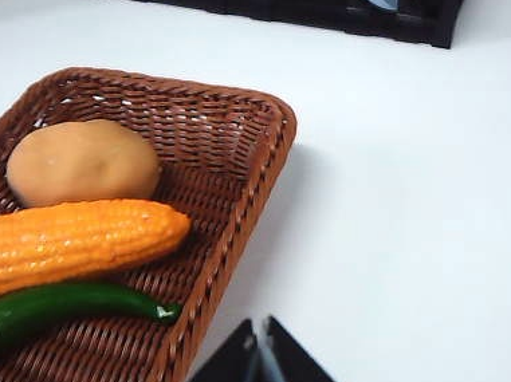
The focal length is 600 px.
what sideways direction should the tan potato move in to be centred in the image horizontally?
Right
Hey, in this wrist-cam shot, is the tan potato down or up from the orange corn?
Up
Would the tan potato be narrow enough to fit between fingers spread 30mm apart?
No
